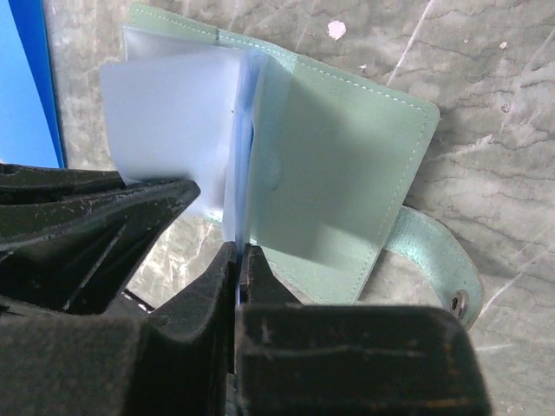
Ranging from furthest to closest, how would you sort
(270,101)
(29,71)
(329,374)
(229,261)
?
(29,71)
(270,101)
(229,261)
(329,374)

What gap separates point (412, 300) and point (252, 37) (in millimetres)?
133

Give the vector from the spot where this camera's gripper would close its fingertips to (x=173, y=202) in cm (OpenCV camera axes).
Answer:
(-3.6, -2.1, 2.7)

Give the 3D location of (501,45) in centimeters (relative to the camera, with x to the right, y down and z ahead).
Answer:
(6.7, -4.9, 11.4)

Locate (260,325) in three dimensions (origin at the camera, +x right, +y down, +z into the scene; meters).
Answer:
(-0.002, 0.010, 0.033)

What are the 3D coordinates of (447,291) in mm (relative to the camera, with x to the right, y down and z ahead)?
(65, 32, 148)

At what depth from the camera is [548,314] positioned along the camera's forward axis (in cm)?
13.5

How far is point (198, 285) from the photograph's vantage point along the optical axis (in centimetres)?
9.9

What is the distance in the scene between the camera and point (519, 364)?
5.85 inches

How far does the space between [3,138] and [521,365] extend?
44.7 cm

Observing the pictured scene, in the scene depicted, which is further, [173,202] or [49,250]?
[173,202]

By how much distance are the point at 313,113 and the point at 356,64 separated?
0.99 inches

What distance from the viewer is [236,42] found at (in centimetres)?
16.7

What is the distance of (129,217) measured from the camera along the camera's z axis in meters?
0.16

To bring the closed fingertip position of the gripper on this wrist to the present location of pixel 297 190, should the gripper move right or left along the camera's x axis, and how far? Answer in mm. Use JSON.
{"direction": "right", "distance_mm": 22}

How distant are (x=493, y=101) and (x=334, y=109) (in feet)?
0.18

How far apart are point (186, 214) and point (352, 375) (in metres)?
0.22

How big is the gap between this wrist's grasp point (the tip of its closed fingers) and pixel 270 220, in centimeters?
4.0

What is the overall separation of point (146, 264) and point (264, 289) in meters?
0.23

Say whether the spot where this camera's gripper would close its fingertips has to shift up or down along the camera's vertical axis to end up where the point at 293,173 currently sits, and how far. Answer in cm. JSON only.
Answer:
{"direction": "up", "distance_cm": 3.3}

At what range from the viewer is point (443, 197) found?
0.462 ft

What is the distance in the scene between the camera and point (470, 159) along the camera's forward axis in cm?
13.1

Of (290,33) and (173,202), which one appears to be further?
(173,202)

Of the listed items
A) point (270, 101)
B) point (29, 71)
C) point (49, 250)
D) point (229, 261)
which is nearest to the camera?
point (229, 261)

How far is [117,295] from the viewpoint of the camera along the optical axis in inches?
6.87

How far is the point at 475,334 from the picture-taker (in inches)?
6.08

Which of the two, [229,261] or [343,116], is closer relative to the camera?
[229,261]
